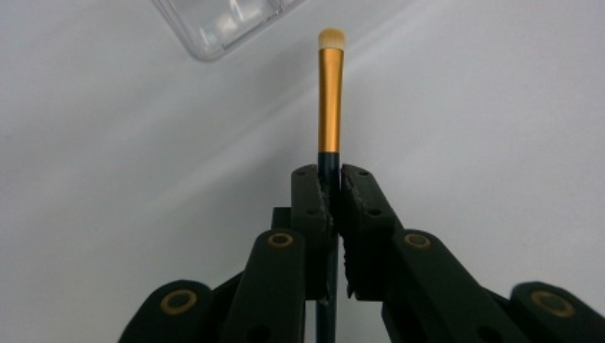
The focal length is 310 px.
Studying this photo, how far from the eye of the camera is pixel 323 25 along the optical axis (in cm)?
14.2

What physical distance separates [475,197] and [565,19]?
0.099 metres

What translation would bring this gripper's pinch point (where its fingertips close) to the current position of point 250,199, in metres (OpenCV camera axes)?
(-0.032, 0.005, 0.020)

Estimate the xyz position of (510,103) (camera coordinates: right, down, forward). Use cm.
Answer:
(9.7, -3.2, 14.4)

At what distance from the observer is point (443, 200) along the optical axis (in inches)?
5.44

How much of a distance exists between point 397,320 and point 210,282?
0.286 ft

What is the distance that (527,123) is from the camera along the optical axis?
0.470ft

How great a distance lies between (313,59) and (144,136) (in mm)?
82

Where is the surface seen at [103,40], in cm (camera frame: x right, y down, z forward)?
(-8.9, -5.8, 13.6)

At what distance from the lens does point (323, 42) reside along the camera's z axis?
0.090 metres

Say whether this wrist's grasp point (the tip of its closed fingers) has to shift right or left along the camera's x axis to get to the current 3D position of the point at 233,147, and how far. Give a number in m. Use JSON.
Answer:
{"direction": "left", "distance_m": 0.040}

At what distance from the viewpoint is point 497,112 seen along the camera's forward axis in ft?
0.469

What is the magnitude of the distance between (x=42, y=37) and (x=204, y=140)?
8.5cm

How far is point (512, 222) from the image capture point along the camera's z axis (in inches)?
5.47

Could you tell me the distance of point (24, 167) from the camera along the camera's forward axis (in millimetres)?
130

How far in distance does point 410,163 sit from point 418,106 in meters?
0.027

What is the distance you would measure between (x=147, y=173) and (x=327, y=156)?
8.4 centimetres

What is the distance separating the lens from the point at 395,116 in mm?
140

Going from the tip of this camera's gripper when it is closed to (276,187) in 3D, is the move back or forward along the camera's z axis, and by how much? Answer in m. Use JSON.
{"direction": "forward", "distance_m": 0.021}

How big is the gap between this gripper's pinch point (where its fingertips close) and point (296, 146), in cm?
3.2

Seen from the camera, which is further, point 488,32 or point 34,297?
point 488,32

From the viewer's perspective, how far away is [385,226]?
7.4 centimetres

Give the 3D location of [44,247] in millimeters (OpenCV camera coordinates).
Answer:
(-107, 32, 127)
